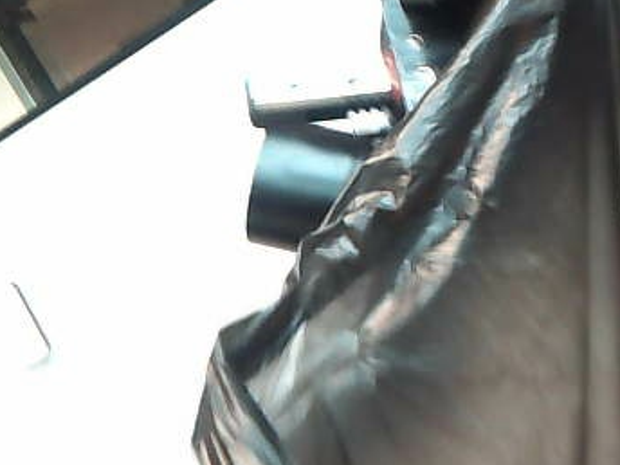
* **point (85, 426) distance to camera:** 126.4 centimetres
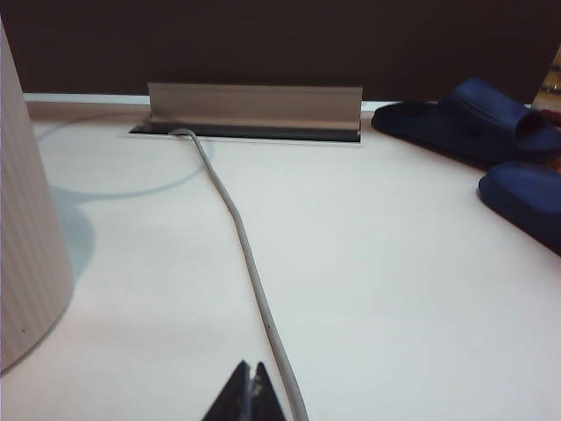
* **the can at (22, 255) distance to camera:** 26.7 centimetres
